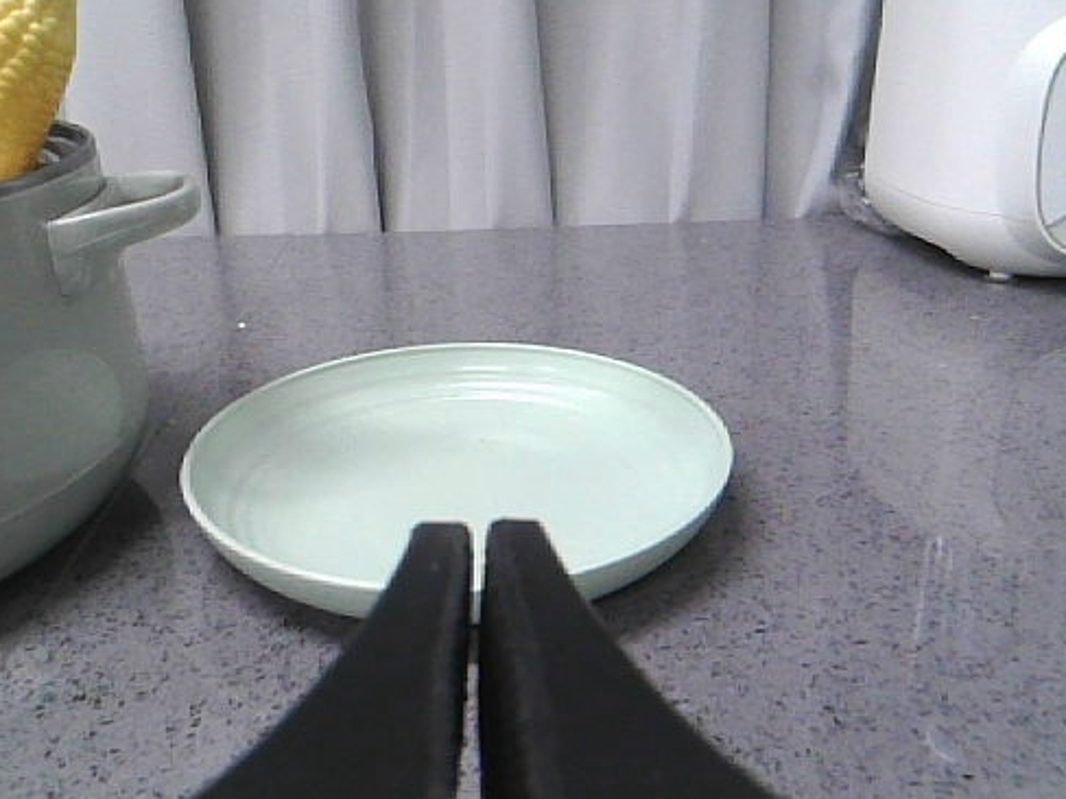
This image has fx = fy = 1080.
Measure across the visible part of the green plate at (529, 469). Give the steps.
Real size ≈ 18.9 cm
Edges: (185, 498), (736, 453)
Apparent size = sqrt((736 - 185)^2 + (498 - 453)^2) = 553 px
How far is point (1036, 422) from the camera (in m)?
0.465
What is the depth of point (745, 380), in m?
0.517
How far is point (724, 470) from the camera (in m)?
0.367
